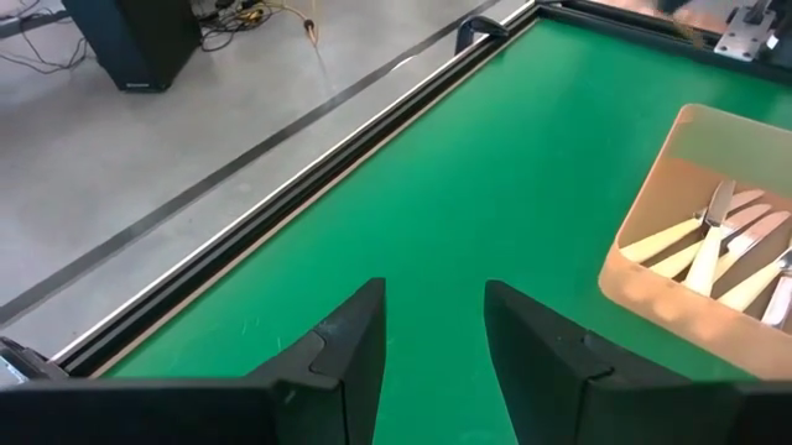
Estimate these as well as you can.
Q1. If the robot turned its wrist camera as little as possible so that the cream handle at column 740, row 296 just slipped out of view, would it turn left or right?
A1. left

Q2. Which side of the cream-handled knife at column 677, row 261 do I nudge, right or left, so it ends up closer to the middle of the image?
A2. right

